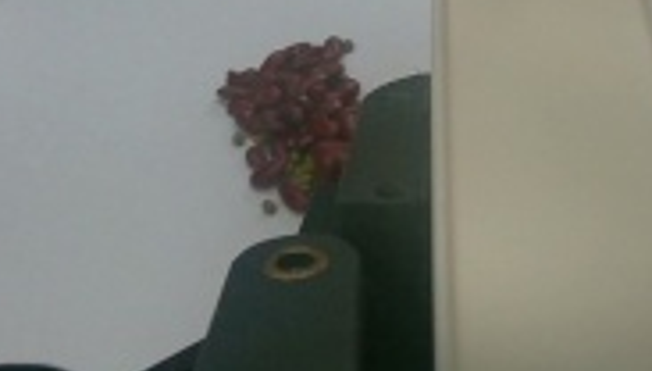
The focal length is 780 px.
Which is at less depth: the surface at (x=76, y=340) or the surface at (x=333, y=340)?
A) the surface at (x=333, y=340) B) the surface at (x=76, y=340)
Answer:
A
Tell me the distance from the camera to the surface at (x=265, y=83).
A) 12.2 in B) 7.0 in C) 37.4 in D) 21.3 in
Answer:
A
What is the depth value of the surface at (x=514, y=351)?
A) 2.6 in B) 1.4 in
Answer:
A
